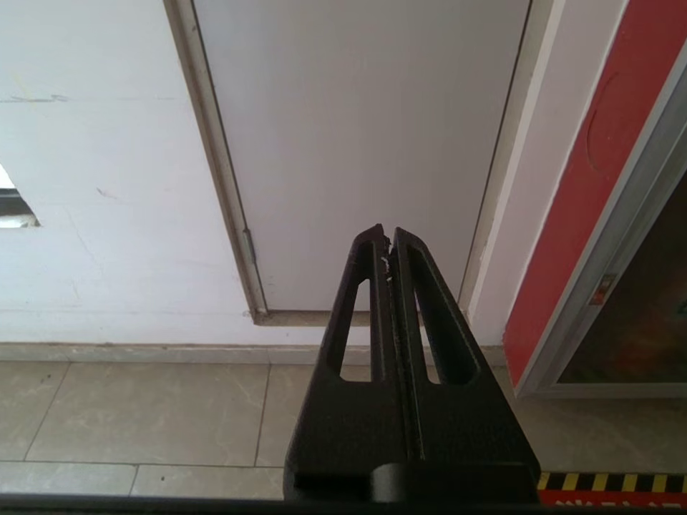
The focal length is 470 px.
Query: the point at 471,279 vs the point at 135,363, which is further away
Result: the point at 135,363
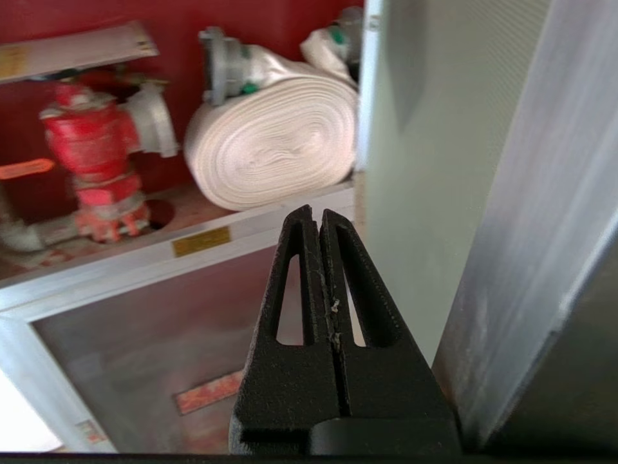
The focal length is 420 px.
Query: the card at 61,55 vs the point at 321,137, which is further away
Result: the point at 321,137
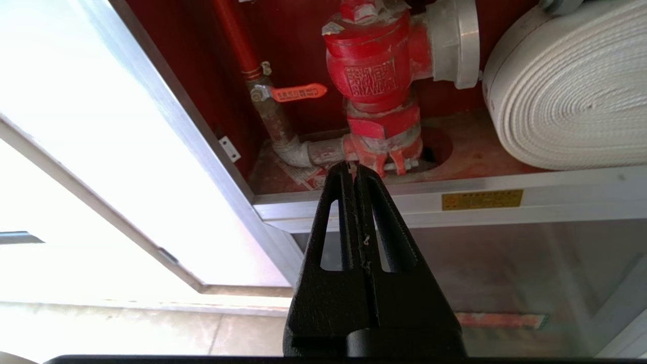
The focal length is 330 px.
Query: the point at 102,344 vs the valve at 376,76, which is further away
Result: the point at 102,344
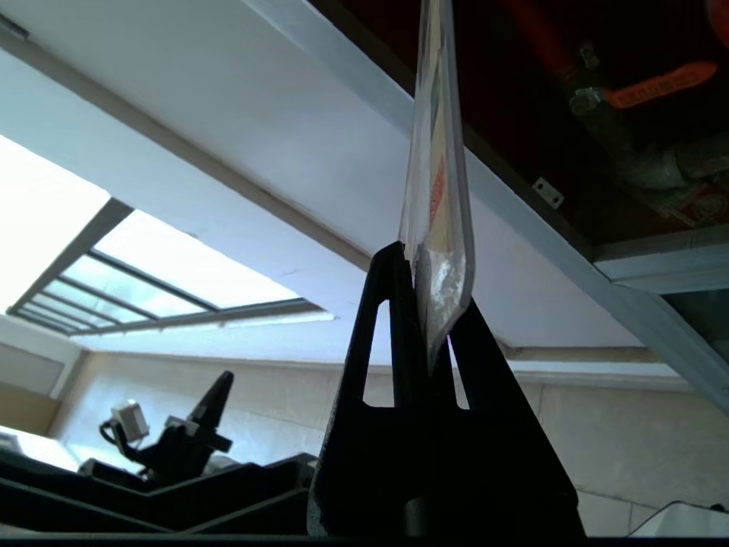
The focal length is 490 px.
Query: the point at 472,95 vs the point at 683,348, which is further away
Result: the point at 683,348
